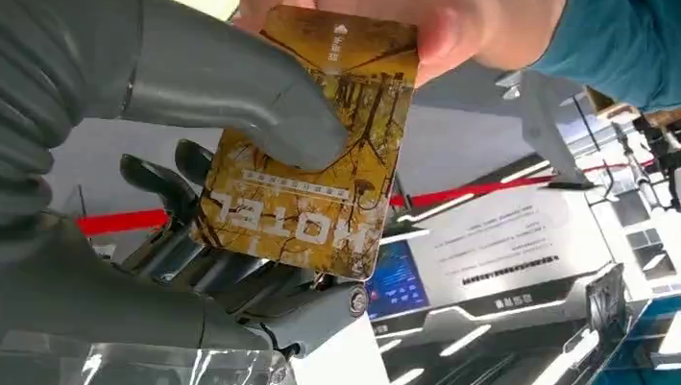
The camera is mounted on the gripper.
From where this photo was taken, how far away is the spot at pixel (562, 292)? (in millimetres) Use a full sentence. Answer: The camera is separated from the spot at pixel (562, 292) by 5673 millimetres.
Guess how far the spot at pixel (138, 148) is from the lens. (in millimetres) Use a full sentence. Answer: The camera sees the spot at pixel (138, 148) at a depth of 2390 millimetres.
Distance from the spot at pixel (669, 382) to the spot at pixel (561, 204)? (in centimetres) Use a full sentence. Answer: As the crow flies, the spot at pixel (561, 204) to the spot at pixel (669, 382) is 293.6 centimetres.
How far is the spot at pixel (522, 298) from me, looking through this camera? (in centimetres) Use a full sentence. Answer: In camera coordinates, the spot at pixel (522, 298) has a depth of 587.5 centimetres.
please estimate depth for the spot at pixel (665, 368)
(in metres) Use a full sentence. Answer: In this image, the depth of the spot at pixel (665, 368) is roughly 3.392 metres.
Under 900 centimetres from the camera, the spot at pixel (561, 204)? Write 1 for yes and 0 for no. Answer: 1
